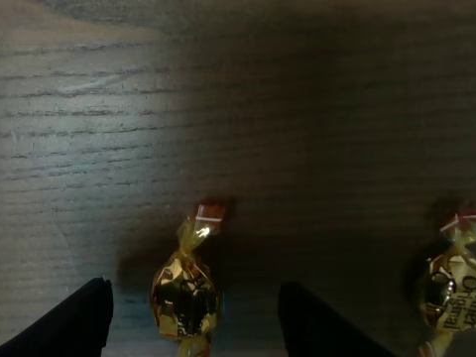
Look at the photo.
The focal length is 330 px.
how far left or right do the fingers have to go to be in line with the gold candy near x=183, y=292
Tell me briefly.
=> My estimate is 0.4 cm to the left.
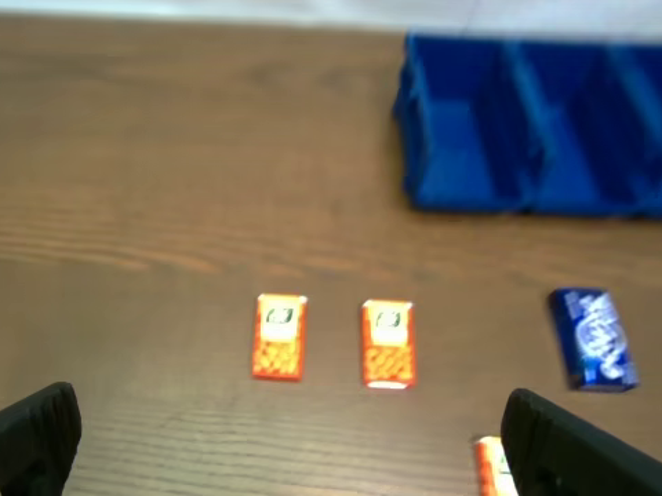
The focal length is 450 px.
how far left or right do the fingers have to go to be in line with the orange candies near x=280, y=338
Tell me briefly.
=> My estimate is 1.4 cm to the left.
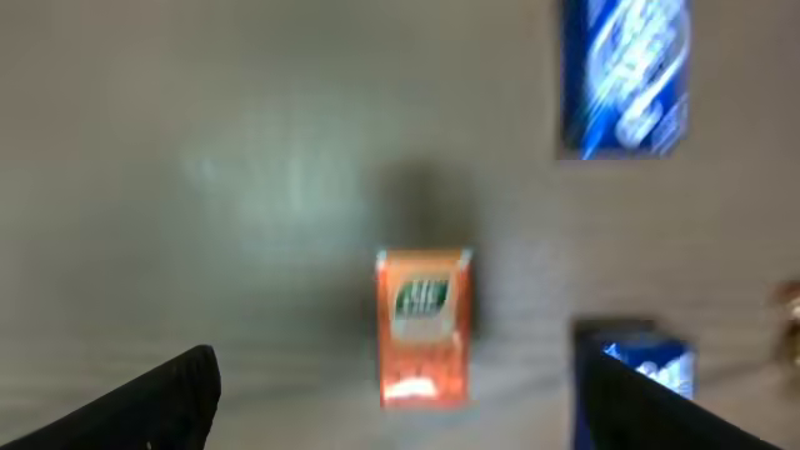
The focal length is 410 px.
how far left or right do the fingers have to go to be in line with the orange candy box near x=424, y=328
Tell me briefly.
=> My estimate is 0.9 cm to the right.
